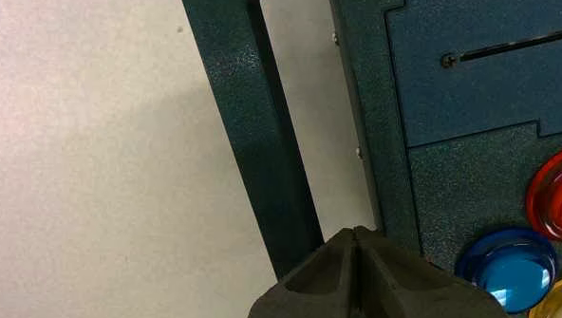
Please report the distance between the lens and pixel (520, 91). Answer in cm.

about 10.0 cm

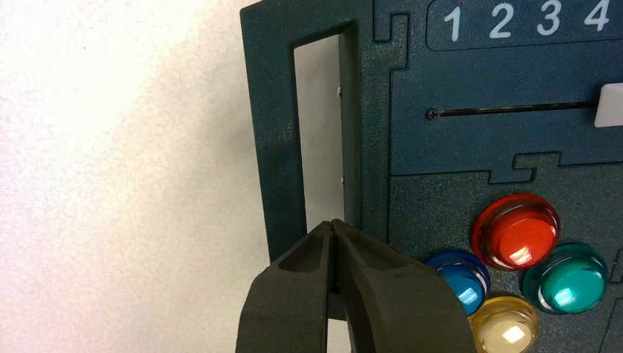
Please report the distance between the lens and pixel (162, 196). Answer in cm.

about 19.8 cm

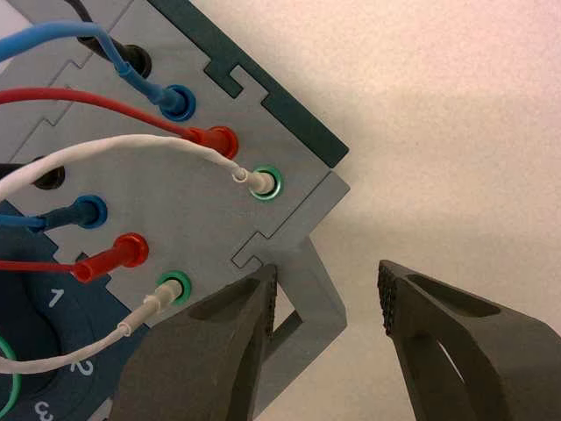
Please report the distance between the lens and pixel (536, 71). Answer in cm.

about 19.1 cm

